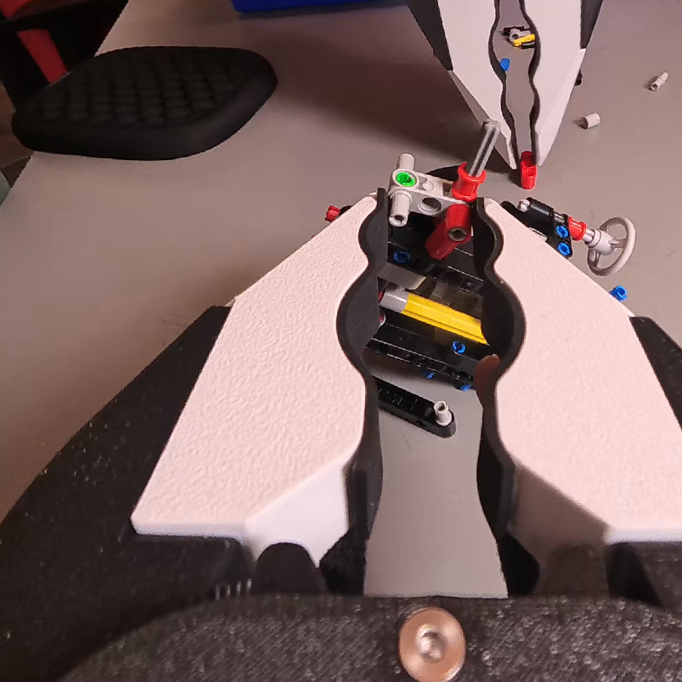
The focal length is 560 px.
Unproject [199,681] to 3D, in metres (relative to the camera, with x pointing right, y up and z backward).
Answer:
(-0.011, -0.027, -0.055)

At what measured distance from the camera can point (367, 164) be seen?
1.054 ft

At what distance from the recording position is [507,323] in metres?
0.095

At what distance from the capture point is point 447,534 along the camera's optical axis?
0.626ft

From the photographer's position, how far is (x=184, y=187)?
1.150 ft

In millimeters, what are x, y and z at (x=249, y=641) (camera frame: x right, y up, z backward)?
(-7, -25, -57)

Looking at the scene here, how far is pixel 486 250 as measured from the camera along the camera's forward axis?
0.117m

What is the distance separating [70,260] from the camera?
331 mm

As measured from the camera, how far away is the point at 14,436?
265 millimetres

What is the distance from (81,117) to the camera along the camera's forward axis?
395 mm

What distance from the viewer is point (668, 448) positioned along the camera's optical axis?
6.8cm
